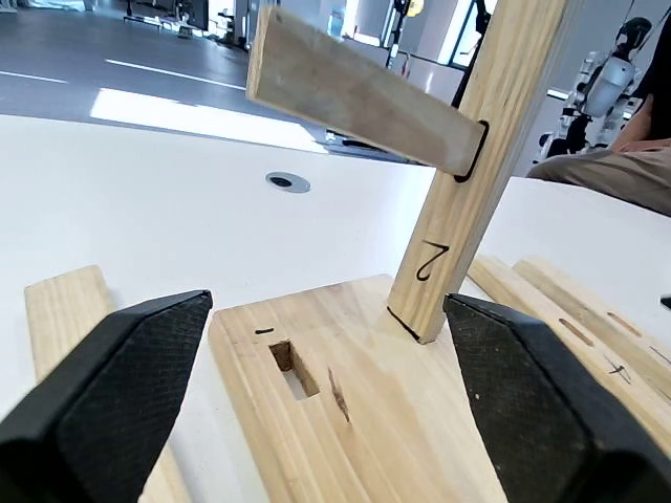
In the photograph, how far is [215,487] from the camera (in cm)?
13.1

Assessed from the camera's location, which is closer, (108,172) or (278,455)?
(278,455)

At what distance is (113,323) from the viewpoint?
6.6 cm

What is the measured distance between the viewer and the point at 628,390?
213 millimetres

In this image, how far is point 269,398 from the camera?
5.76 inches

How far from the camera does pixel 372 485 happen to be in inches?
4.97

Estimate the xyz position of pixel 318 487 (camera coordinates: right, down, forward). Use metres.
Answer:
(-0.007, 0.082, 0.122)

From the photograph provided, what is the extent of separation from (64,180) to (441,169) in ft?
1.078

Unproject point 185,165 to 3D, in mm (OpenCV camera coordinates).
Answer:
(-176, -128, 373)

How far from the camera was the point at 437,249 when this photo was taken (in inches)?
7.25

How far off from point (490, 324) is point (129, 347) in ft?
0.254

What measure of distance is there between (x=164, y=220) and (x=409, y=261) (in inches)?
8.41

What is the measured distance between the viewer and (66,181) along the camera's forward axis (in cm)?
28.8

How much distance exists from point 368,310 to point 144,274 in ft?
0.516

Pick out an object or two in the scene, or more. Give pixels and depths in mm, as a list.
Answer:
- board (346, 420): 145 mm

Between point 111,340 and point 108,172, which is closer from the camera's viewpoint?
point 111,340

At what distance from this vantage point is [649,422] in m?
0.200

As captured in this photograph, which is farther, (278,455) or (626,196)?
(626,196)
